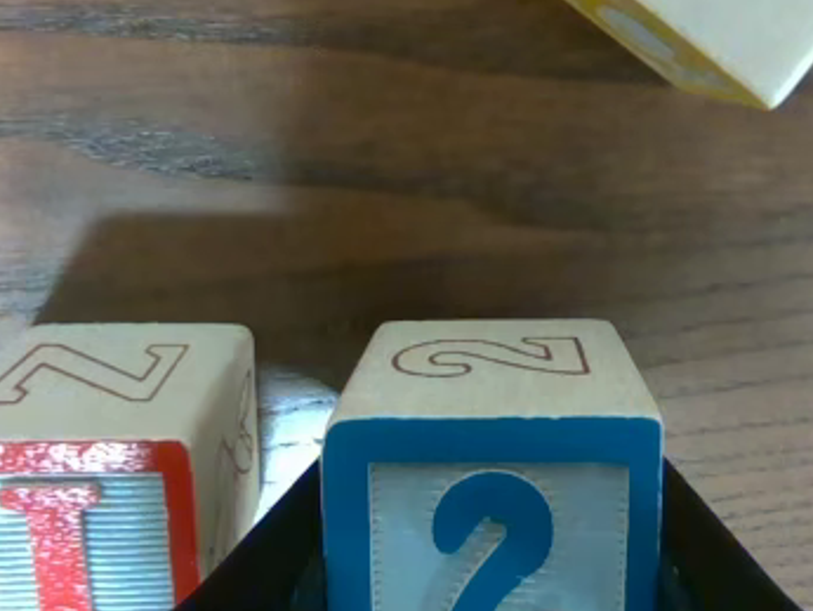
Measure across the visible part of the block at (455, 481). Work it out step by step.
Actual span ~ 3.2 cm
Opposite edges: (324, 481), (661, 481)
Apparent span = 661 - 324 = 337 px
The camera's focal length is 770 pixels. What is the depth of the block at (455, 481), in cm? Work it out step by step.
Depth = focal length * actual span / apparent span = 770 * 3.2 / 337 = 7.3 cm
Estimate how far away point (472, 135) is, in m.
0.101
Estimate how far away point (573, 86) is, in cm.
10.0
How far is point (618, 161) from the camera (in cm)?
10.3
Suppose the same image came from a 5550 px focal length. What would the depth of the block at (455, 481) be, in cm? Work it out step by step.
Depth = focal length * actual span / apparent span = 5550 * 3.2 / 337 = 52.7 cm
